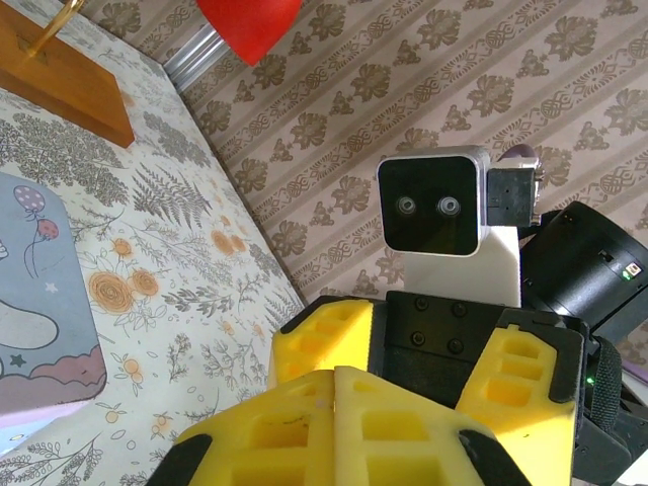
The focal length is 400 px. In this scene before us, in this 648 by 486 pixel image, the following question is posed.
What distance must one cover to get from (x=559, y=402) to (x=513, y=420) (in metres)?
0.015

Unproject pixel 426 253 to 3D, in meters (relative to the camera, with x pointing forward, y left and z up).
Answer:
(0.168, -0.042, -0.004)

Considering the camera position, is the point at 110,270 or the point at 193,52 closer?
the point at 110,270

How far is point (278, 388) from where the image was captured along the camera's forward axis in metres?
0.081

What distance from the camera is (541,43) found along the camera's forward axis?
0.597 meters

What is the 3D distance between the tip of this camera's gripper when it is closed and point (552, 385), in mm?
60

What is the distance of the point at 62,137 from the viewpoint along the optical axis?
0.380 m

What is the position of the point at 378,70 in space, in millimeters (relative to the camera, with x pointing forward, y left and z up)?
(668, -86, 295)

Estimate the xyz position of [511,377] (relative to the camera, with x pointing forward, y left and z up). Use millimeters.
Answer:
(110, -52, -38)

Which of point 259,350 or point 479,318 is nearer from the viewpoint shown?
point 479,318

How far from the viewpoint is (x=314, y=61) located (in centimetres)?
70.2

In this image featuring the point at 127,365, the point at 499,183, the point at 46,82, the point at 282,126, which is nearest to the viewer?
the point at 499,183

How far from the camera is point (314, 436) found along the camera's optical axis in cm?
6.3

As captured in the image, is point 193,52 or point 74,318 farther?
point 193,52

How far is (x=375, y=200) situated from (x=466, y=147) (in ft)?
1.683

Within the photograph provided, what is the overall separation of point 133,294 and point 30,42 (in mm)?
286

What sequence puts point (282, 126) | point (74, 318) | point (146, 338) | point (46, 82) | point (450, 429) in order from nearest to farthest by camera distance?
point (450, 429)
point (74, 318)
point (146, 338)
point (46, 82)
point (282, 126)

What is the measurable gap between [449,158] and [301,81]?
0.624 metres

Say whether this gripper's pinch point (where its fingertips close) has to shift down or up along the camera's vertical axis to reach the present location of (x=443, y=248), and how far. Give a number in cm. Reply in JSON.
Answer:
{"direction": "up", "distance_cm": 3.2}

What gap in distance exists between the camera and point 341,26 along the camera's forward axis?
27.06 inches

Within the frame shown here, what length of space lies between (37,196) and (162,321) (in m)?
0.166

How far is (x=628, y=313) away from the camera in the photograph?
0.663ft

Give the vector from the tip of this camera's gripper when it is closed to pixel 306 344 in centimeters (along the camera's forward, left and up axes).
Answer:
(4.3, 0.9, -0.1)

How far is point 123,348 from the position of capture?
299 mm

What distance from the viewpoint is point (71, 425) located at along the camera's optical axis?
0.775ft

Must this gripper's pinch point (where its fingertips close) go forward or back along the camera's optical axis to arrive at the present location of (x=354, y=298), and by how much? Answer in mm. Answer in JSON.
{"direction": "forward", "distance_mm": 81}

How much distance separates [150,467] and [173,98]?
0.600m
